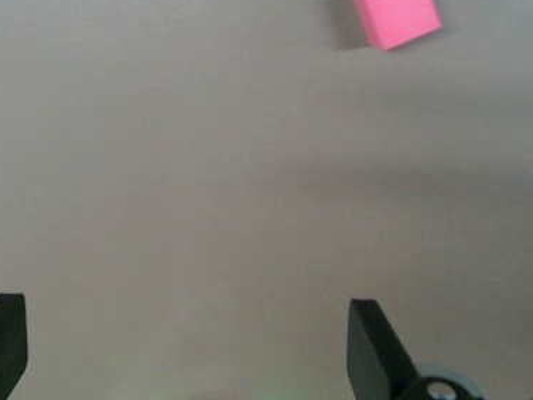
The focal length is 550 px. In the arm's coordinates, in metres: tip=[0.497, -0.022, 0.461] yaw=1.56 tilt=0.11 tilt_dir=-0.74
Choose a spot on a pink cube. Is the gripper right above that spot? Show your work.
Pink cube: pixel (397, 12)
Going straight down, the gripper lands at: (242, 109)
Error right in the image ~ 0.154 m
Error up in the image ~ 0.104 m
Image right, in the arm's axes = (cos(yaw), sin(yaw)) = (cos(1.56), sin(1.56)) = (0.011, 1.000)
Image up, in the arm's axes = (-sin(yaw), cos(yaw)) = (-1.000, 0.011)
Move = error right * image right + error up * image up = 0.154 * (0.011, 1.000) + 0.104 * (-1.000, 0.011) = (-0.102, 0.155) m
Goal = tip + move = (0.497, -0.022) + (-0.102, 0.155) = (0.395, 0.133) m
Distance to move = sqrt((-0.102)**2 + 0.155**2) = 0.186 m
Lined up (within 0.02 m)? 0.186 >= 0.02, so no
